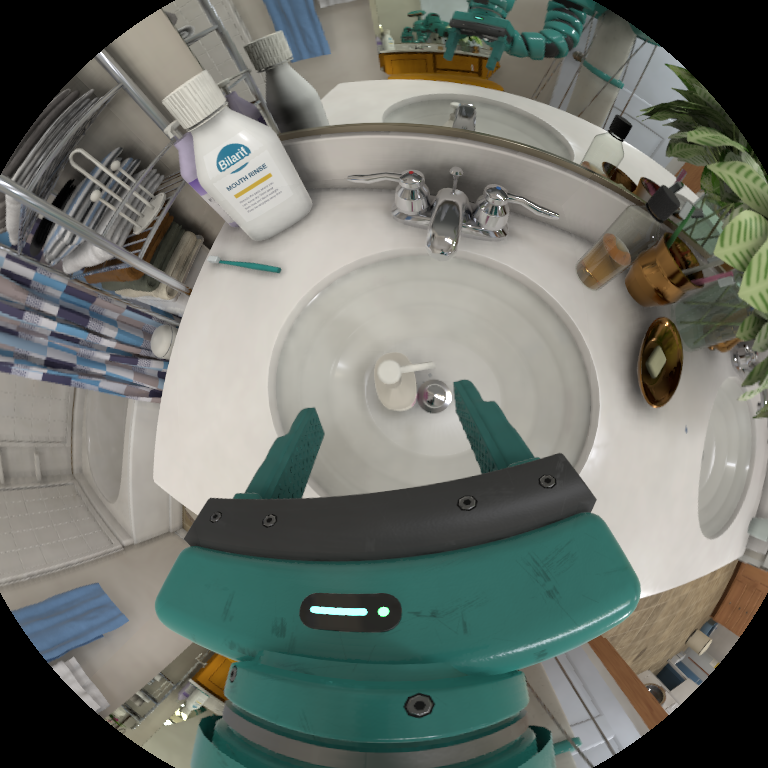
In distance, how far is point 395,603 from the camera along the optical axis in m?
0.03

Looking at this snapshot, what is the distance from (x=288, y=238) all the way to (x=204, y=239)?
0.50 m

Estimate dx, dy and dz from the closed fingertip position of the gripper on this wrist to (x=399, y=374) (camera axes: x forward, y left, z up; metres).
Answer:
(0.100, -0.014, 0.024)

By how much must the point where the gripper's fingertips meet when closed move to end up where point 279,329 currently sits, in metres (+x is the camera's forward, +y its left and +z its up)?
(0.161, 0.134, 0.084)

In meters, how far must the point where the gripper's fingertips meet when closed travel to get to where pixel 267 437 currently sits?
0.21

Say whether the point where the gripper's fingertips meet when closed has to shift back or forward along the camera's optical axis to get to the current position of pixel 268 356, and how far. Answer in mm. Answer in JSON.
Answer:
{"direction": "forward", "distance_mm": 158}

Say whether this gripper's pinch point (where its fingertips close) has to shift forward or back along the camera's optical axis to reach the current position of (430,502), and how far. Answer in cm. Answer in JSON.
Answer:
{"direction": "back", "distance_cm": 9.5}

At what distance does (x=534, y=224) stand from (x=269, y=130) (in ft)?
1.21

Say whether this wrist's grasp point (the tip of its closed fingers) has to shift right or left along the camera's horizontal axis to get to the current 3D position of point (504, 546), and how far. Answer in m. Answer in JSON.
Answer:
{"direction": "right", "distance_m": 0.022}

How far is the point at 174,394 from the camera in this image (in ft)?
1.07

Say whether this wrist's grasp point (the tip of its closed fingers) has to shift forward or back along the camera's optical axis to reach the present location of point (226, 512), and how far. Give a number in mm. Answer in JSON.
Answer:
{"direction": "back", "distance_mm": 89}

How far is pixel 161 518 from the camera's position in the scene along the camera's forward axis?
42.08 inches

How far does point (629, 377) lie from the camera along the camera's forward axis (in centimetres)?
24.6

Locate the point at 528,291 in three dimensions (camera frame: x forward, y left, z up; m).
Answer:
(0.303, -0.195, 0.125)

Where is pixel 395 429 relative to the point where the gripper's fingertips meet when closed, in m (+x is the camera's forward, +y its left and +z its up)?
(0.254, -0.017, -0.056)

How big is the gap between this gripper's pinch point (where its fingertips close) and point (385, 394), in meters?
0.15

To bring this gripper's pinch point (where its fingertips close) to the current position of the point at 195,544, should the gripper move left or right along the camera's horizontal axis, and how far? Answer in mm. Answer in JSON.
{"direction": "left", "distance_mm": 55}

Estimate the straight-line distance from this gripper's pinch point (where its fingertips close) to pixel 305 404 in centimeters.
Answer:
24.4

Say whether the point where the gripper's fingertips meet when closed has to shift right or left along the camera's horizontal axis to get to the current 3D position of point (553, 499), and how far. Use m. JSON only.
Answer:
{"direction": "right", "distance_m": 0.037}

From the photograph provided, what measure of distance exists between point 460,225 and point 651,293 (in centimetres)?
29.4
